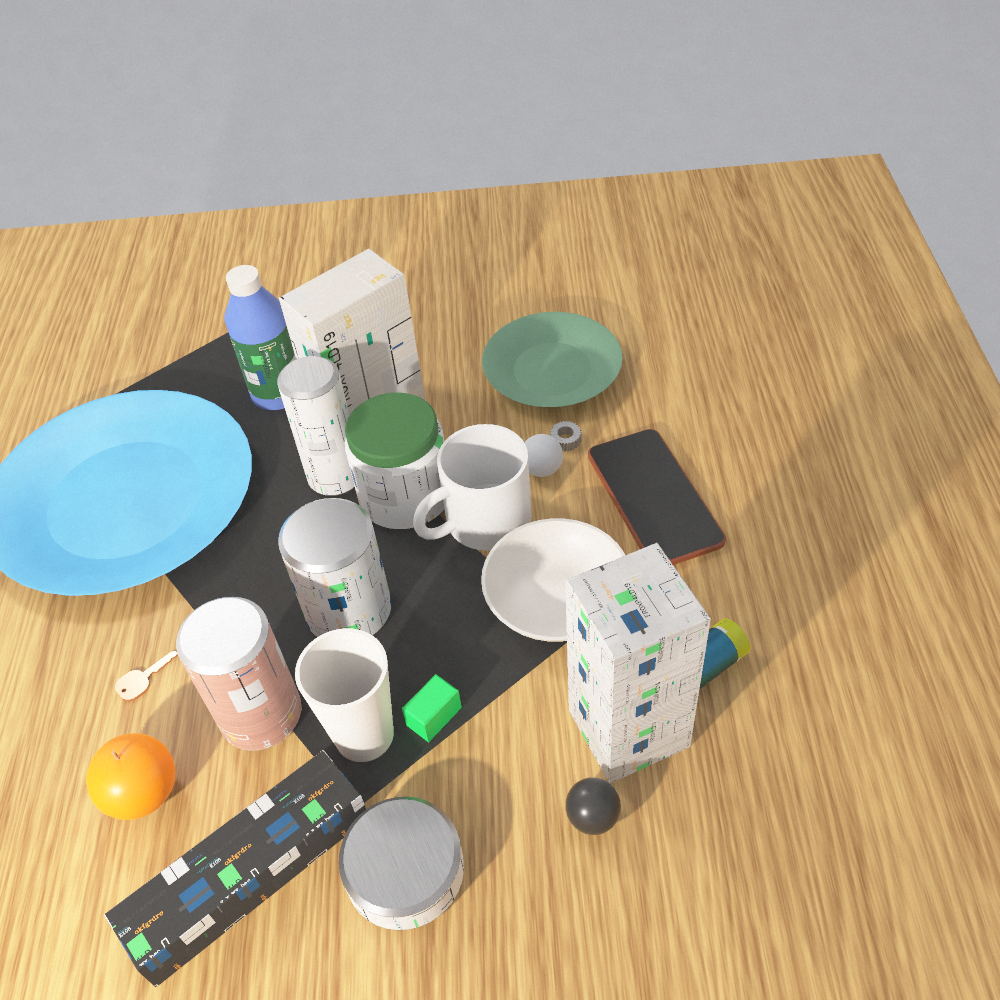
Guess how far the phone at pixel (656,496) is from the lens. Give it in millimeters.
Approx. 950 millimeters
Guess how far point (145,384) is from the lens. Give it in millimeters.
Approx. 1102 millimeters
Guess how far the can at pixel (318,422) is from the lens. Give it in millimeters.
Approx. 907 millimeters
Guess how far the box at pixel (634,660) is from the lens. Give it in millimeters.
Approx. 662 millimeters
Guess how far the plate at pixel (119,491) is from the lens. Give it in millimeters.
Approx. 1001 millimeters
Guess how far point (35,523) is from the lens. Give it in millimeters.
Approx. 978 millimeters
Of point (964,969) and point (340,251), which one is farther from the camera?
Point (340,251)
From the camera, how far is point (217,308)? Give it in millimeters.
Approx. 1177 millimeters
